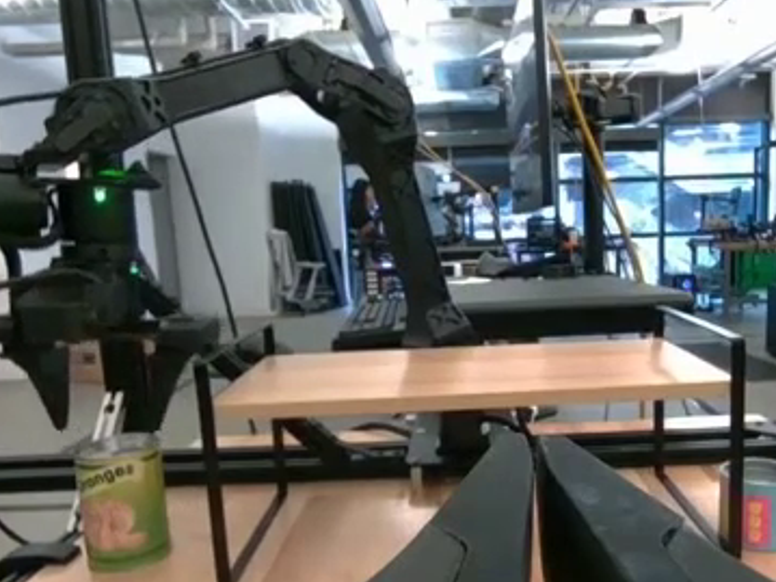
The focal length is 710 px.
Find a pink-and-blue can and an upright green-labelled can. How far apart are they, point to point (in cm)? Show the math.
Pink-and-blue can: at (764, 503), depth: about 56.1 cm
Upright green-labelled can: at (117, 500), depth: about 57.1 cm
Offset in the image plane: about 52.2 cm
Depth offset = 57.1 - 56.1 = 1.0 cm
Distance = sqrt(offset in the image plane^2 + depth offset^2) = sqrt(52.2^2 + 1.0^2) = 52.2 cm
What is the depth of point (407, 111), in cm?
68.2
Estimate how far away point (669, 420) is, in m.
0.869
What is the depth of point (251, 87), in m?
0.612
